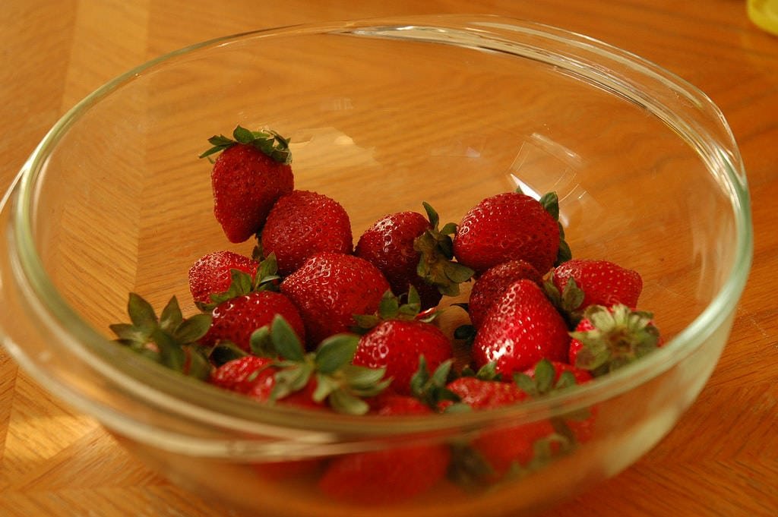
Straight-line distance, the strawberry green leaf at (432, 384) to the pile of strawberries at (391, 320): 4.1 centimetres.
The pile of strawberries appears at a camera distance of 47.9 centimetres.
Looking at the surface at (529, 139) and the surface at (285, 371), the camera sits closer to the surface at (285, 371).
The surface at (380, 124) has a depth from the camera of 60.3 centimetres.
